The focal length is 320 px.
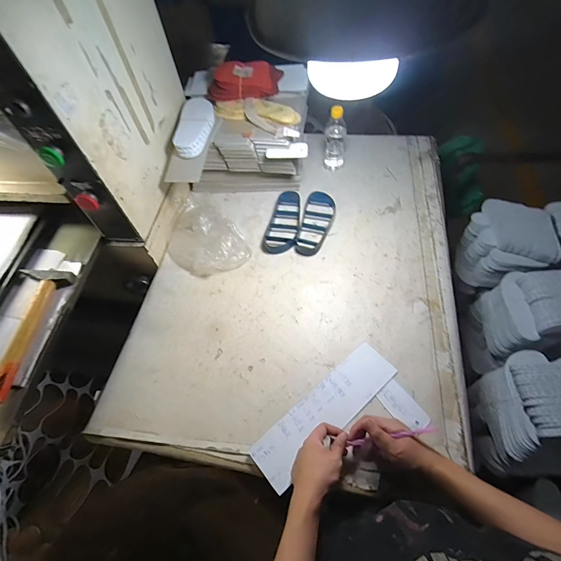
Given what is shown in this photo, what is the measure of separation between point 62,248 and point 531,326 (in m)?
1.192

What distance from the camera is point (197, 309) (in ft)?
2.477

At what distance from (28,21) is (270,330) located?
0.640 meters

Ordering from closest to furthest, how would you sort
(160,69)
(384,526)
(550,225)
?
(384,526) → (160,69) → (550,225)

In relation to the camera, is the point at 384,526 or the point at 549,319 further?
the point at 549,319

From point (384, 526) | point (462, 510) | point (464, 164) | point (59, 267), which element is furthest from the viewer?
point (464, 164)

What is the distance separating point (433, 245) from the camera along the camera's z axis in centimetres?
80.4

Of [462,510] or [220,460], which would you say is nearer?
[462,510]

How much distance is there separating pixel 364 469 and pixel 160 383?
0.429 m

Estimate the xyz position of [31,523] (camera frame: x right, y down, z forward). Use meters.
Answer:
(-0.894, 0.874, 1.139)

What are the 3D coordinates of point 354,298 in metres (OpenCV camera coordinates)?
(0.174, 0.042, 0.746)

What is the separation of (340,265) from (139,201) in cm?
50.1

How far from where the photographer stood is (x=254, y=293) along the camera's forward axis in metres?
0.769

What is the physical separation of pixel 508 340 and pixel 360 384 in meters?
0.536

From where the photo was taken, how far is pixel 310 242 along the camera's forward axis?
828 millimetres

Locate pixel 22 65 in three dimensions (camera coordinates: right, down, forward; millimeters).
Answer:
(-355, -297, 437)

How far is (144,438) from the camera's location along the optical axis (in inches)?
23.94

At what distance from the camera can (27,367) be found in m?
0.589

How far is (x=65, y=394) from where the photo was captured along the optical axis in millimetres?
1400

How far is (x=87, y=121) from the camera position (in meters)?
0.560

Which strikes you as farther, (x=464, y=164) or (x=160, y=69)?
(x=464, y=164)

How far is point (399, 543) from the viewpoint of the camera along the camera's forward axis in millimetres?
361

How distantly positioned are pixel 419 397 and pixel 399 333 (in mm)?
134
